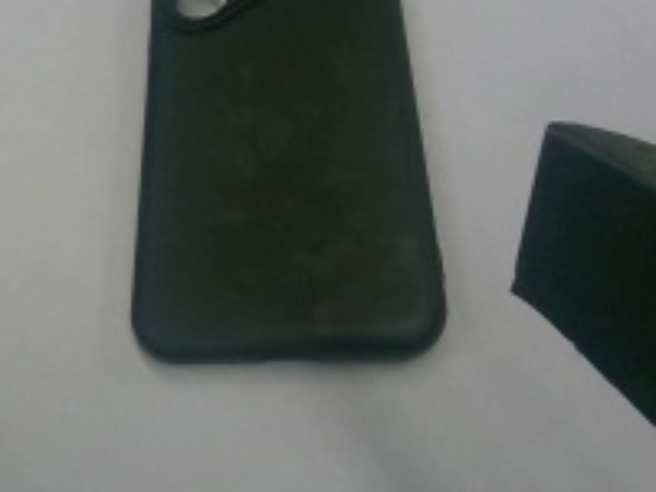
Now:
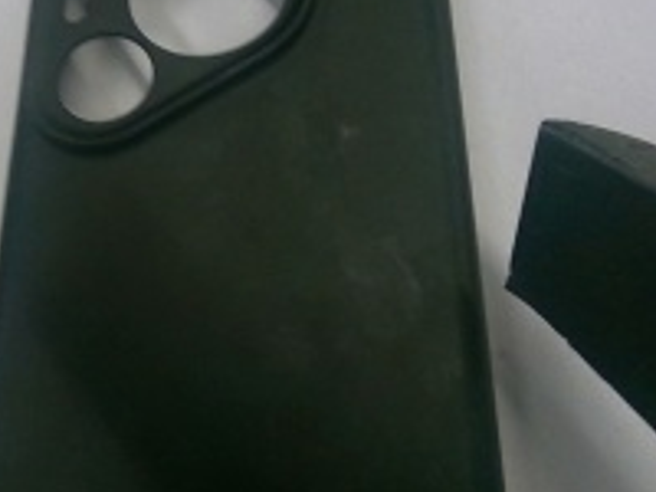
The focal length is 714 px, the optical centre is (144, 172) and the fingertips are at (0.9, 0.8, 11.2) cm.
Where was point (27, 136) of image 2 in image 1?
[157, 29]
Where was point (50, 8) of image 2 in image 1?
out of view
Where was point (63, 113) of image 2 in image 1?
[177, 14]
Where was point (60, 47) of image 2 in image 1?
out of view
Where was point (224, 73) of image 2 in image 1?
out of view
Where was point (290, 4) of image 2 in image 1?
out of view
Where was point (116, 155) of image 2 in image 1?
[206, 34]
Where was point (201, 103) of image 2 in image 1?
[253, 5]
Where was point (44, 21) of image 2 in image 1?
out of view
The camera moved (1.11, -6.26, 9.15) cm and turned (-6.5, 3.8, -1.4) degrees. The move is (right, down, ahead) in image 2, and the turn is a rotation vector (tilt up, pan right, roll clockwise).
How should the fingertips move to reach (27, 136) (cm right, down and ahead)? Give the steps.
In image 1: (157, 29)
Lens distortion: small
With the camera's turn undone = (157, 29) rotated by (6.5, -3.8, 1.4) degrees = (114, -58)
Parallax in y = -58 - 136 = -194 px
Pixels from centre = -58 - 172 = -230 px
Depth = (focal length * move down - pixels from centre * move ahead) / parallax = (714 * (-6.26) - (-230) * 9.15) / (-194) = (-4469.64 - (-2104.5)) / (-194) = -2365.14 / (-194) = 12.2 cm
Right of the camera = (x - centre x) * depth / focal length = (27 - 144) * 12.2 / 714 = -2.0 cm
Down from the camera = (y - centre y) * depth / focal length = (136 - 172) * 12.2 / 714 = -0.6 cm
Offset = (right, down, depth) - fingertips = (-2.0, -0.6, 12.2) - (0.9, 0.8, 11.2) = (-2.9, -1.4, 1.0) cm
If I closed now, would that point be between the fingertips? maybe
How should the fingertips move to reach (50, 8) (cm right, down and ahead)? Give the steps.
In image 1: out of view, so can't triangulate
Depth by eye ~ 13.4 cm
Right of the camera = (x - centre x) * depth / focal length = (50 - 144) * 13.4 / 714 = -1.8 cm
Down from the camera = (y - centre y) * depth / focal length = (8 - 172) * 13.4 / 714 = -3.1 cm
Offset = (right, down, depth) - fingertips = (-1.8, -3.1, 13.4) - (0.9, 0.8, 11.2) = (-2.7, -3.9, 2.2) cm
If I closed now, would that point be between the fingertips? no
